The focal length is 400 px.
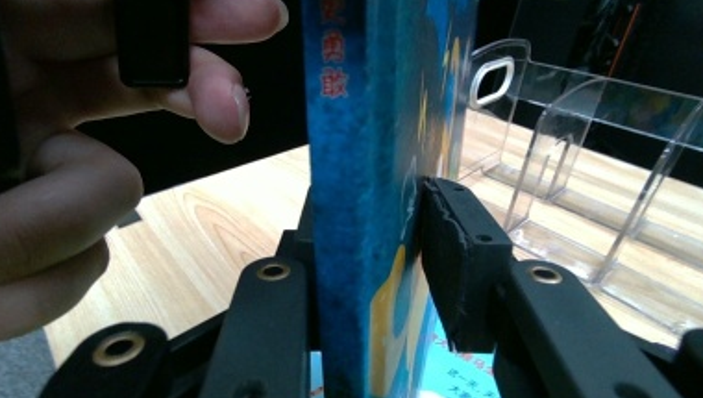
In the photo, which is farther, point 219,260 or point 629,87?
point 629,87

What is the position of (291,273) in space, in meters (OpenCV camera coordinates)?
(-0.011, 0.014, 0.075)

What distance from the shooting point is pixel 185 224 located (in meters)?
0.370

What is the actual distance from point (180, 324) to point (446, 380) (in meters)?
0.179

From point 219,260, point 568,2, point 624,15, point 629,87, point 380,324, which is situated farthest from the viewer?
point 624,15

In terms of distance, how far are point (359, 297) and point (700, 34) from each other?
75.57 inches

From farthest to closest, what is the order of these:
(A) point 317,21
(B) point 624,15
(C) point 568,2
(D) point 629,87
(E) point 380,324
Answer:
(B) point 624,15
(C) point 568,2
(D) point 629,87
(E) point 380,324
(A) point 317,21

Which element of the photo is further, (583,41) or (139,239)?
(583,41)

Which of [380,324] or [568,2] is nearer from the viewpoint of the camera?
[380,324]

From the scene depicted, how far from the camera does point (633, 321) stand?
0.291 m

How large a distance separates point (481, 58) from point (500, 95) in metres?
0.060

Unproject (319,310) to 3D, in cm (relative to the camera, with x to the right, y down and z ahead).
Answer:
(-0.6, 2.0, 7.2)

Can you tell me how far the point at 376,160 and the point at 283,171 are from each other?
1.349ft

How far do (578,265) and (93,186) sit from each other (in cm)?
34.9

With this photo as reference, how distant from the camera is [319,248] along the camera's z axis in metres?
0.067

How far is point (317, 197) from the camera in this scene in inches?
2.52

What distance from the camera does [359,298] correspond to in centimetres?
6.8

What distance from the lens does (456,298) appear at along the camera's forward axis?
0.261ft

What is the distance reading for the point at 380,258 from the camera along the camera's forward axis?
0.226ft

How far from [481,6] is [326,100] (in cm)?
150.0

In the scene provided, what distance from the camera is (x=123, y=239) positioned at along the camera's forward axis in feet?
1.147

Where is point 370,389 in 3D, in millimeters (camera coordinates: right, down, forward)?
(4, 36, 75)

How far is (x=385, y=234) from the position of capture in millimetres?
70
